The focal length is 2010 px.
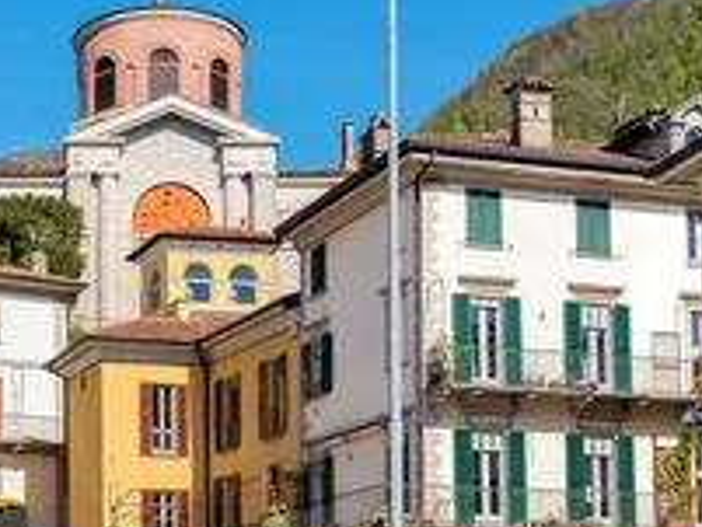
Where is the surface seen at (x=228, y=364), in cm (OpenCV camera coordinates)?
(-343, 285, 5658)

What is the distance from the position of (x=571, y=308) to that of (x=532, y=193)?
2718mm

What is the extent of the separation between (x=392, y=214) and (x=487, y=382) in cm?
2129

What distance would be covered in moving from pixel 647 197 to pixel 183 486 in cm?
1764

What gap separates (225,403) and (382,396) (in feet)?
41.8

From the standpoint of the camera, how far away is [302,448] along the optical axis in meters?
49.7

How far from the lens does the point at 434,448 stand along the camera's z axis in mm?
43933

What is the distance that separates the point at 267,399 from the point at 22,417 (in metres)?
15.9

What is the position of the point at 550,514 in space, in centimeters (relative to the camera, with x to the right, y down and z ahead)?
(432, 551, 4468)

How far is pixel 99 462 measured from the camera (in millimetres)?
58106

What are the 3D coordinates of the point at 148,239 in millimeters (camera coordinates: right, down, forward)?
(-7774, -950, 77193)

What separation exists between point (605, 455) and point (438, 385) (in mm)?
4757

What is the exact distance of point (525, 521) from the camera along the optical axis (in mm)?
44395

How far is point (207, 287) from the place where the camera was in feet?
236

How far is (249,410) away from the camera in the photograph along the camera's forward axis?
54358 millimetres

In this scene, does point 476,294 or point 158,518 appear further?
point 158,518

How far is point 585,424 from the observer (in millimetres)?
45793

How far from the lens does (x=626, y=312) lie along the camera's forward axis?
1837 inches

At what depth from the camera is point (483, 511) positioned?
44169 millimetres

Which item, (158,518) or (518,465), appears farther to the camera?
(158,518)
